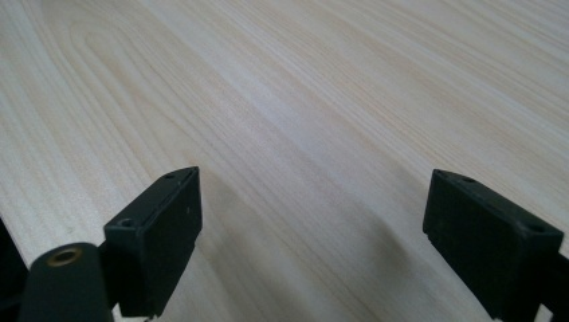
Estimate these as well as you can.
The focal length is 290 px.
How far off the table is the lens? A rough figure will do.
~12 cm
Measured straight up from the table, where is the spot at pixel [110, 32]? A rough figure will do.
~0 cm
